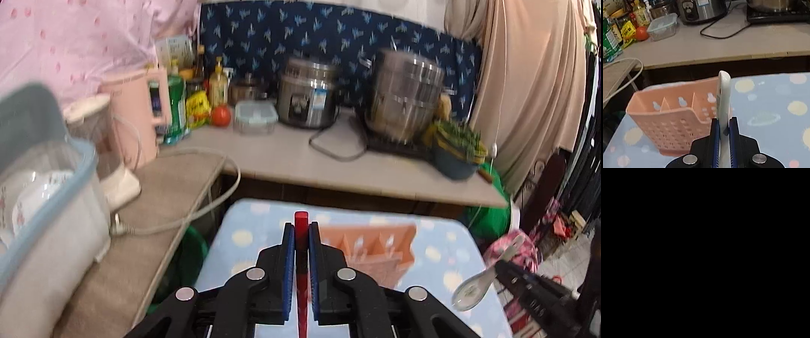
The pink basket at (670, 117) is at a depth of 29 cm.
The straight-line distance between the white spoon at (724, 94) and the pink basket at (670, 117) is 20 cm.
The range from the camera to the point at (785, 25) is 65 cm.
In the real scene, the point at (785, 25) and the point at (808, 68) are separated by 21 cm, point to point.
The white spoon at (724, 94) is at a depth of 11 cm.
